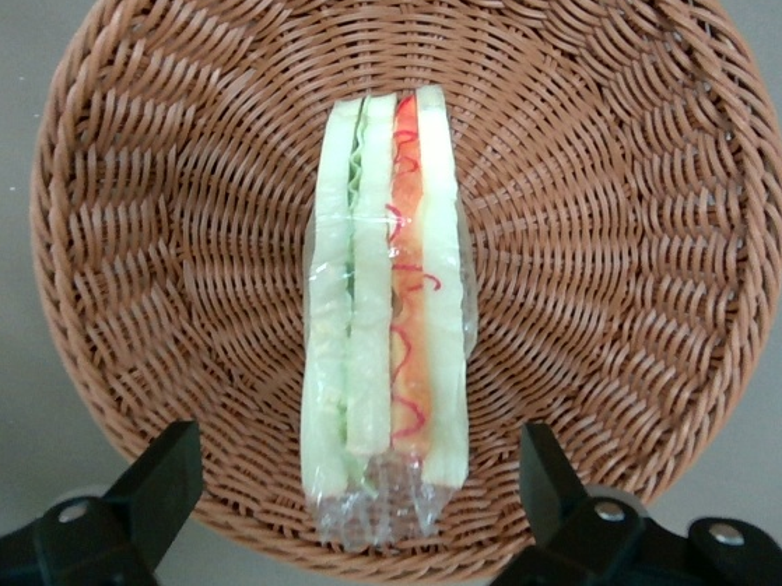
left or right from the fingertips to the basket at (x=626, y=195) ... Right.
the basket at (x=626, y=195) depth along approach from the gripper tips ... 9 cm.
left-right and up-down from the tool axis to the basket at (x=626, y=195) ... Right by 11 cm, up by 7 cm.
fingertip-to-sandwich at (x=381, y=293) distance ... 4 cm.
